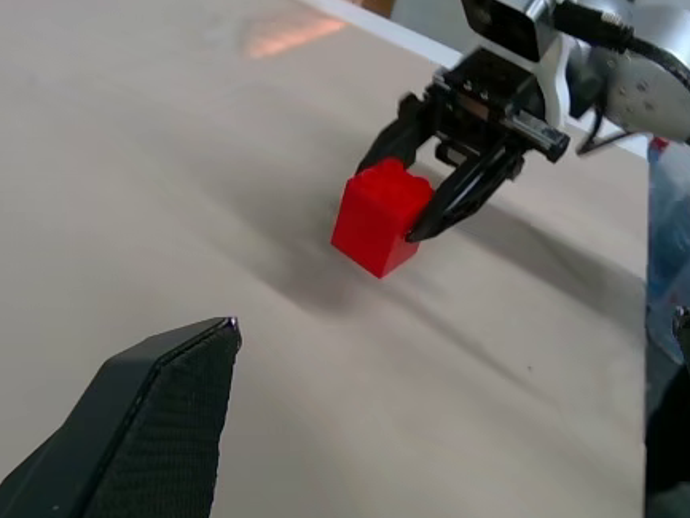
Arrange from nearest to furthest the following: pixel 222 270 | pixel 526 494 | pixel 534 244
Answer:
1. pixel 526 494
2. pixel 222 270
3. pixel 534 244

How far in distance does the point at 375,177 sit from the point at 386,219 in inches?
0.90

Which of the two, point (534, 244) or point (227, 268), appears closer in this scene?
point (227, 268)

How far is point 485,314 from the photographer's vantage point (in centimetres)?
33.7

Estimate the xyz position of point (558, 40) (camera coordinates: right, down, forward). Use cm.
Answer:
(9.8, -10.1, 28.8)

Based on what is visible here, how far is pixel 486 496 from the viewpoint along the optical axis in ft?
0.776

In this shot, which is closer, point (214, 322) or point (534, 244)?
point (214, 322)

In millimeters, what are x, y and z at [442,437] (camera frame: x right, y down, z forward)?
(41, 75, 257)

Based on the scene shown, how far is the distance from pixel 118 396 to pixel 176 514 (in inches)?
0.65

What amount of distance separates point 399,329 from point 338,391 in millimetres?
56

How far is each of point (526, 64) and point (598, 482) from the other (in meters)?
0.198

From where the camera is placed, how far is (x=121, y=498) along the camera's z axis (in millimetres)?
64

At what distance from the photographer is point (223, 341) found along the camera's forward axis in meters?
0.097

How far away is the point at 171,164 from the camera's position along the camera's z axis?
38.0 cm

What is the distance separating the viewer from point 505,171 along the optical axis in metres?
0.312

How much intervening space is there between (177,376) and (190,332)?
0.049ft

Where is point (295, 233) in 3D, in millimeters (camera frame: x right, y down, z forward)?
(-27, -14, 354)

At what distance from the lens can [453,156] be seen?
1.141 feet

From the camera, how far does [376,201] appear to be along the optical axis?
0.279 m

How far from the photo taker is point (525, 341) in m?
0.325

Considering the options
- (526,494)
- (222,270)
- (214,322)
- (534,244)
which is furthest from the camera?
(534,244)
